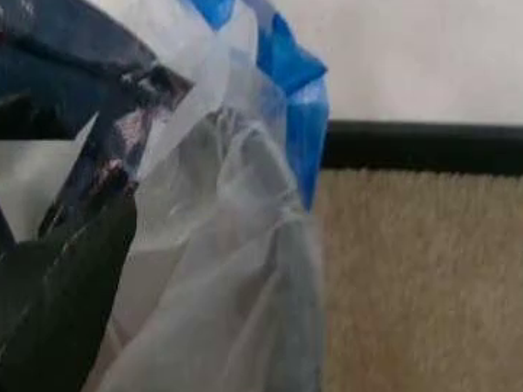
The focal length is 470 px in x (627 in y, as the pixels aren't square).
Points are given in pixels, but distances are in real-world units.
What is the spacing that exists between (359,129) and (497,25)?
14.9 centimetres

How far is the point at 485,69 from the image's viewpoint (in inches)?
15.92

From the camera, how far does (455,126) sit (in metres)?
0.45

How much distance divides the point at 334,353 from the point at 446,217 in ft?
0.50

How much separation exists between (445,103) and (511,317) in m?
0.16

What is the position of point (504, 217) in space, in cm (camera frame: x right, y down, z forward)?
(23.7, 1.5, 44.7)

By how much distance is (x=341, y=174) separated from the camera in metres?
0.51

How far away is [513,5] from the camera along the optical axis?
1.194ft

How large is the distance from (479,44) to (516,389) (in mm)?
218

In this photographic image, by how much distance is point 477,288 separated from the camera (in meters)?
0.42

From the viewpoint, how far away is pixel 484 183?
0.47 meters

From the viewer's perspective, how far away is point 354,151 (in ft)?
1.63

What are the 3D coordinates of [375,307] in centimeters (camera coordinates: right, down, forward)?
(10.6, 7.8, 43.4)

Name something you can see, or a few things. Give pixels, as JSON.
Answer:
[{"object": "bag", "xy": [214, 327]}]

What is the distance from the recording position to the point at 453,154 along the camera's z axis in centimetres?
46.5
